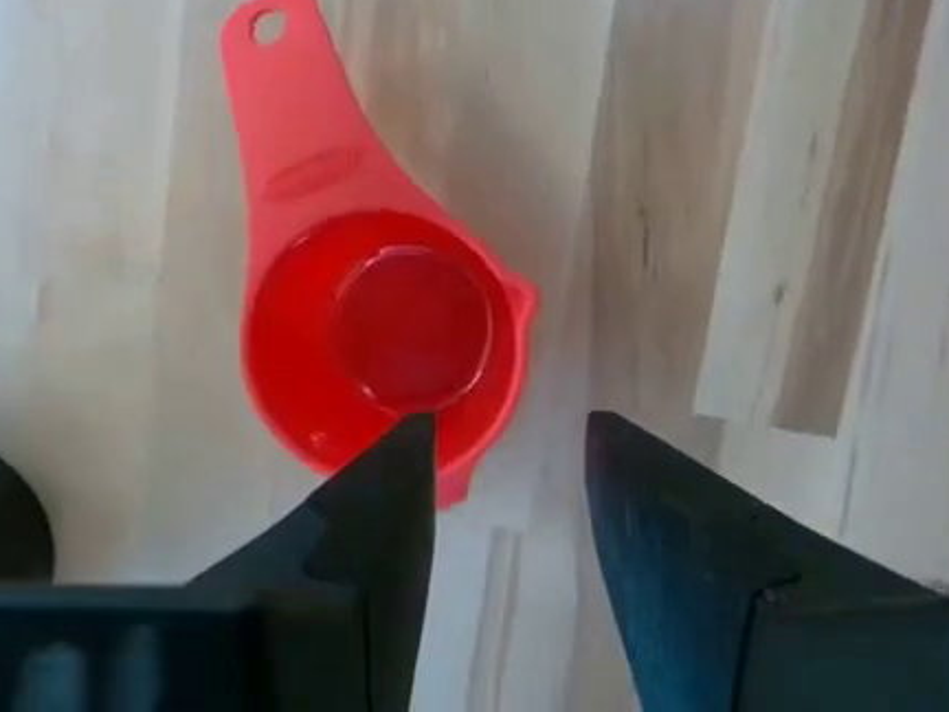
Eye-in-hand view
The axial distance from the jaws to the red cup @ (x=381, y=339) is 5 inches.
Measured against the claw, the red cup @ (x=381, y=339) lies left.
